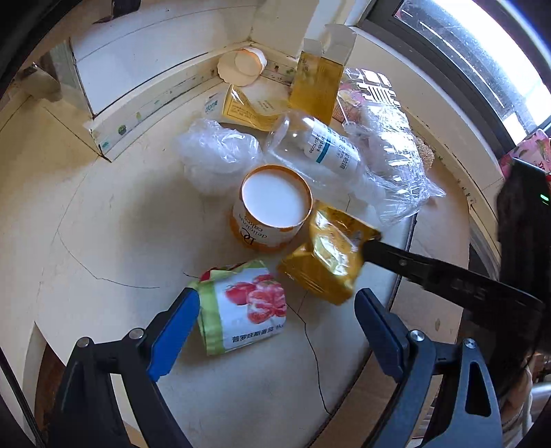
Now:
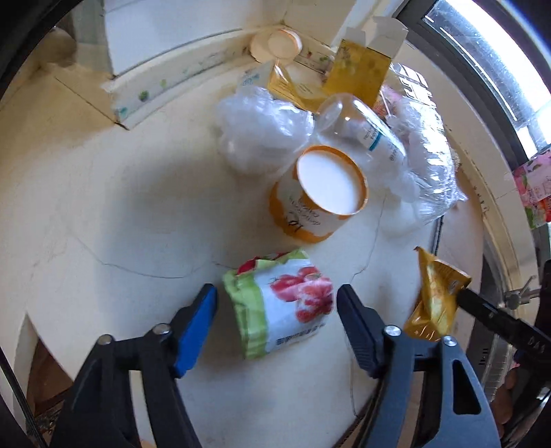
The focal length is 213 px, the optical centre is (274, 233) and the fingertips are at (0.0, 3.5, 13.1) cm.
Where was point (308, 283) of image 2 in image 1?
[259, 288]
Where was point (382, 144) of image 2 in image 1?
[331, 154]
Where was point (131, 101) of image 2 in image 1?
[110, 136]
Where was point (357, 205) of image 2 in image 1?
[302, 217]
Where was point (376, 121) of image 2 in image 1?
[325, 132]
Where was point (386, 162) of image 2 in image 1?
[339, 171]
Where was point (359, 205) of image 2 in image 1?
[303, 216]
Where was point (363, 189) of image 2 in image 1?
[309, 201]
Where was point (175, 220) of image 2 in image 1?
[153, 239]
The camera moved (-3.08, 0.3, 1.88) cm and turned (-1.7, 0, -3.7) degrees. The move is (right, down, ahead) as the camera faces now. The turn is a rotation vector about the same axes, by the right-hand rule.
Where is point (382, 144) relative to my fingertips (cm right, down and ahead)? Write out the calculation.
In image 1: (331, 154)
Lens distortion: too large to triangulate
Estimated depth ≈ 12.7 cm
Right of the camera ≈ 7.7 cm
Down from the camera ≈ -6.3 cm
Offset = (right, down, depth) - fingertips = (7.7, -6.3, 12.7) - (0.0, 3.5, 13.1) = (7.7, -9.8, -0.4) cm
Between the fingers? no
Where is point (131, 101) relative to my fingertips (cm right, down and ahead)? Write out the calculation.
In image 1: (110, 136)
Lens distortion: too large to triangulate
Estimated depth ≈ 12.6 cm
Right of the camera ≈ -12.5 cm
Down from the camera ≈ -11.5 cm
Offset = (right, down, depth) - fingertips = (-12.5, -11.5, 12.6) - (0.0, 3.5, 13.1) = (-12.5, -15.0, -0.5) cm
Between the fingers? no
